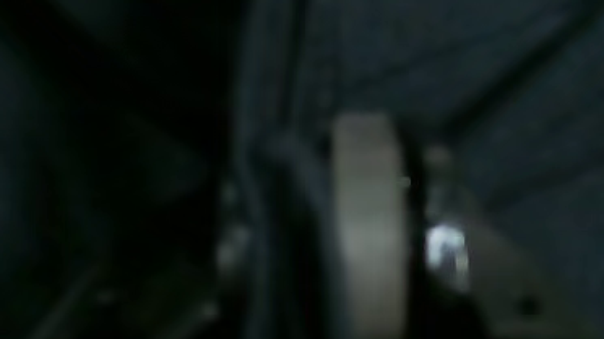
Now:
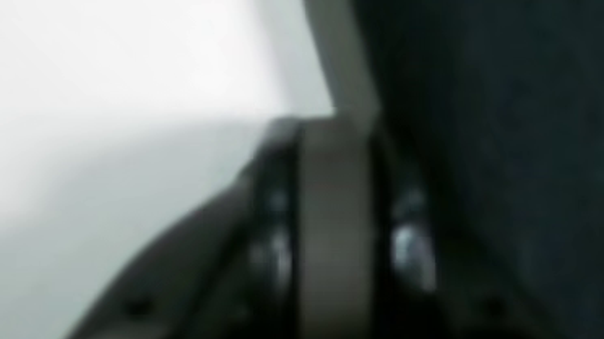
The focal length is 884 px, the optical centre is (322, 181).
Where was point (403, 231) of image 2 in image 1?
on the gripper
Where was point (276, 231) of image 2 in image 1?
on the gripper
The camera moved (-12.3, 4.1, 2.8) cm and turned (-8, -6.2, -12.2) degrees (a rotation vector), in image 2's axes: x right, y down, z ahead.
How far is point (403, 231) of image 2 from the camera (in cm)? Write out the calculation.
Match in image 1: it moves with the camera, so can't triangulate
Depth by eye ~ 9.6 cm
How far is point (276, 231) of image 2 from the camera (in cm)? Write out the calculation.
Match in image 1: it moves with the camera, so can't triangulate
Depth by eye ~ 9.6 cm
